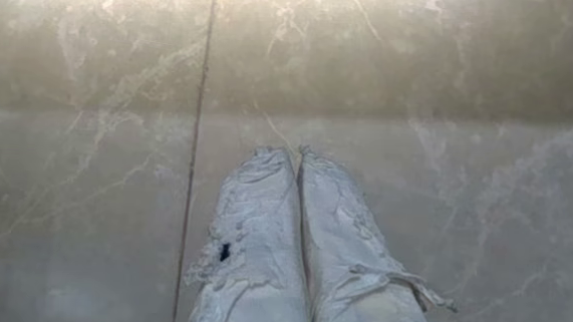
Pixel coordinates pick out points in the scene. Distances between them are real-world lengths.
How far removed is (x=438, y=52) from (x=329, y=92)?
0.144 metres

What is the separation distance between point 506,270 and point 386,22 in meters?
0.343

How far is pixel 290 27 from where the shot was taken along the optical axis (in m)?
0.854

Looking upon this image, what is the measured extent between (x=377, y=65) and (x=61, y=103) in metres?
0.406

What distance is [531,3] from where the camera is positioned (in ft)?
2.798

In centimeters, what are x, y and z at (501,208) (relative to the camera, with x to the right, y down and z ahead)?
(23.9, 5.4, 74.5)

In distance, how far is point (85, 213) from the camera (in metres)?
0.766

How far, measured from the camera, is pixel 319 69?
828mm

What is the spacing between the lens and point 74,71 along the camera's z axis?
842 millimetres

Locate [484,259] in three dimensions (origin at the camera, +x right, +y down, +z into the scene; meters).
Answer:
(0.215, 0.109, 0.723)

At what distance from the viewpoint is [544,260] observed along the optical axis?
2.360 ft

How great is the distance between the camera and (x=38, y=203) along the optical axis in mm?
773

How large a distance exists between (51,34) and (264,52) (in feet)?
0.957

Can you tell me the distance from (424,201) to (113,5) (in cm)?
48.7

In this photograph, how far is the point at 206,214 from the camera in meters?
0.760

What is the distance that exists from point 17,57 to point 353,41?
44.6cm

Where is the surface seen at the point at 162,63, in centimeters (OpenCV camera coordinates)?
(-16.4, -12.6, 84.1)

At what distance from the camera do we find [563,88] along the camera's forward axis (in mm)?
800
